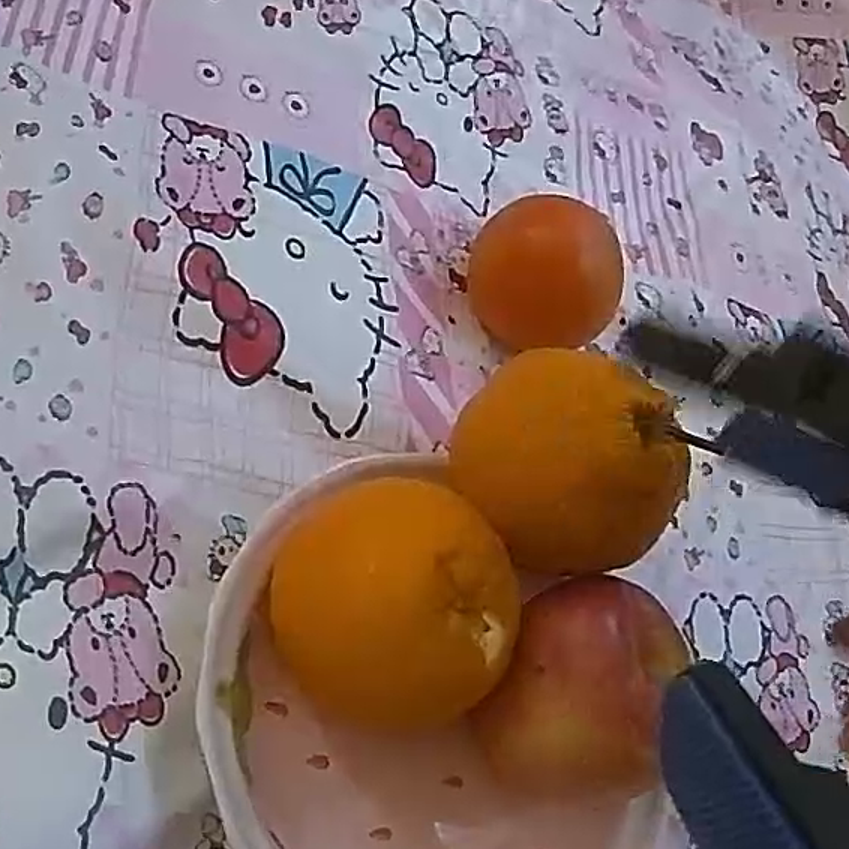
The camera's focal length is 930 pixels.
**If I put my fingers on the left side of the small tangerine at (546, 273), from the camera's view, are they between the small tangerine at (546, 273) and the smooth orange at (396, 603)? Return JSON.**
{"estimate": "yes"}

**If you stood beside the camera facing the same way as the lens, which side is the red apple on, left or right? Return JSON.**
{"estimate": "right"}

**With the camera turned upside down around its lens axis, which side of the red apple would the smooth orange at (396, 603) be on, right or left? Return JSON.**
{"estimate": "right"}

